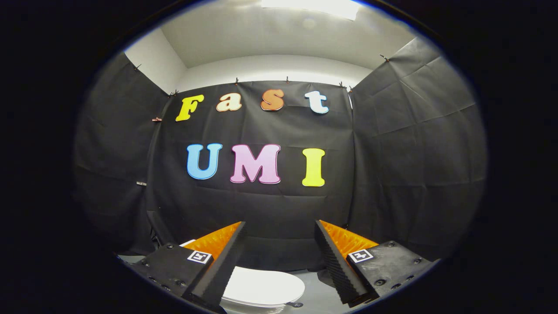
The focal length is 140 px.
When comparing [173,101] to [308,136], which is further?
[173,101]

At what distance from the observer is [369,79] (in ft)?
2.707

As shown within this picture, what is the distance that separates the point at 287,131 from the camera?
1.043 metres

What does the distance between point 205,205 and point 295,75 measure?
70.13 inches

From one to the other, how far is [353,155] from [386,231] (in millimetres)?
669

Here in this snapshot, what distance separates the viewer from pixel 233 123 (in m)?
1.082

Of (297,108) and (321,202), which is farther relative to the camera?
(297,108)

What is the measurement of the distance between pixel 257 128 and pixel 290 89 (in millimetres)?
560

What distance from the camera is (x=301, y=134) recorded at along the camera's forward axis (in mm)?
1031

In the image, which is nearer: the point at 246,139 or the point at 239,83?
the point at 246,139

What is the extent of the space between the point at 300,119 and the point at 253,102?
0.455 metres

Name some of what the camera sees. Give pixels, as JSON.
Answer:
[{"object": "grey floor", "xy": [316, 290]}, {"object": "toilet lid", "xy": [261, 285]}, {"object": "bright light", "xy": [310, 6]}]

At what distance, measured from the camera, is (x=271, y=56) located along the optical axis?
1.701m

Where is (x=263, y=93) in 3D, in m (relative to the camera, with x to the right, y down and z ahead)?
(-0.177, -0.724, 1.162)

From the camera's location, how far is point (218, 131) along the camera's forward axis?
3.503ft

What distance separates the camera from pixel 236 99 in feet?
3.810

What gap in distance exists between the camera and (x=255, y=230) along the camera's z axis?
2.892ft

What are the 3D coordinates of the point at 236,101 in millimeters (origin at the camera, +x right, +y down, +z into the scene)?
(-434, -644, 1155)
